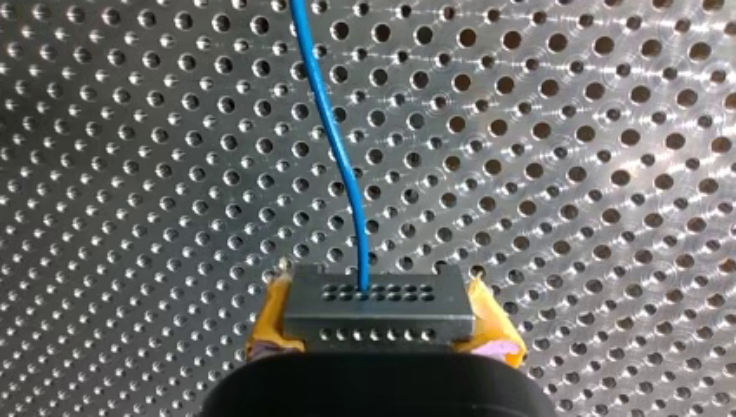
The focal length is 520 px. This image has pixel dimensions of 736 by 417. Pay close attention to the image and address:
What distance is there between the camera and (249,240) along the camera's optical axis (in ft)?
1.00

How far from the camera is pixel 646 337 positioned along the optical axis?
28.4 centimetres

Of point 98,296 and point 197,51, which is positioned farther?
point 98,296

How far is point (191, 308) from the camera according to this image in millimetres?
332

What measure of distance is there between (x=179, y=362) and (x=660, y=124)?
31.4 centimetres

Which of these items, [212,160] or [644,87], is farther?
[212,160]

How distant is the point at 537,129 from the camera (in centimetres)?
25.5

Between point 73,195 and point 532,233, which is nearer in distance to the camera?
point 532,233

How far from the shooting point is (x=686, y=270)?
0.27 meters

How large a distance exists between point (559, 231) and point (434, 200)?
0.07 m

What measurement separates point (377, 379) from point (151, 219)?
26.8 centimetres

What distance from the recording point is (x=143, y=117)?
29.0cm

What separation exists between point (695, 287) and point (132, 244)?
31.6 cm

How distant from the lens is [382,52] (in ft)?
0.82

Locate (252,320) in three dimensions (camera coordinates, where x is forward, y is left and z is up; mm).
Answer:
(327, 74, -61)

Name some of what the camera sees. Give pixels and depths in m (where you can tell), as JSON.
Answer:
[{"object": "blue cable", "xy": [339, 148]}, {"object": "connector", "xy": [379, 311], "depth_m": 0.114}]

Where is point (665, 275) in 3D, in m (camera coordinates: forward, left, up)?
(0.269, -0.151, -0.027)

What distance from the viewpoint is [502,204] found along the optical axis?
269 mm
